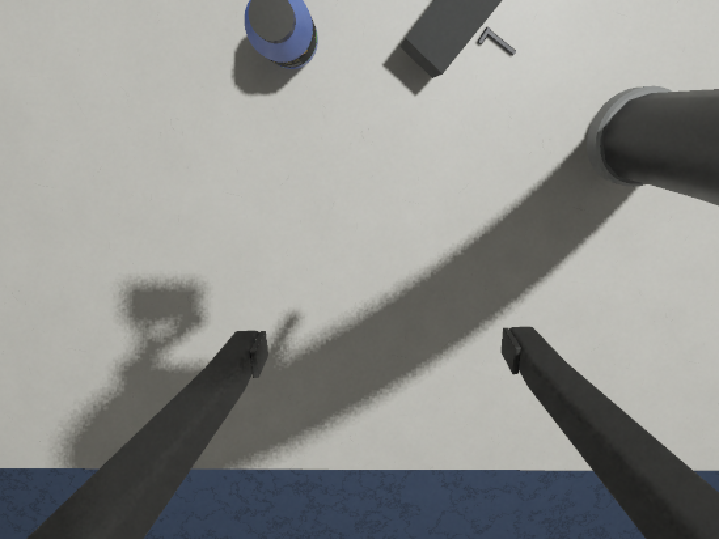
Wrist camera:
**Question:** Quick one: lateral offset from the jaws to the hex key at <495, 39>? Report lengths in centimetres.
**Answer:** About 10.4 cm right.

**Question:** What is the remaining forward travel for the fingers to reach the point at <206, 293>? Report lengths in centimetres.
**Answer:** Around 31.1 cm to go.

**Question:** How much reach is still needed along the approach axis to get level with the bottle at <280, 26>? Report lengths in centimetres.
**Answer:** 21.6 cm along the approach axis.

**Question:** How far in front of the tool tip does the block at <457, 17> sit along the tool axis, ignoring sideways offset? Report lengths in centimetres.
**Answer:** About 27.2 cm, forward only.

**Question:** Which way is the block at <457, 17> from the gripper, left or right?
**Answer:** Right, no doubt.

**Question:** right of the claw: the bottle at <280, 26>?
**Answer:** no

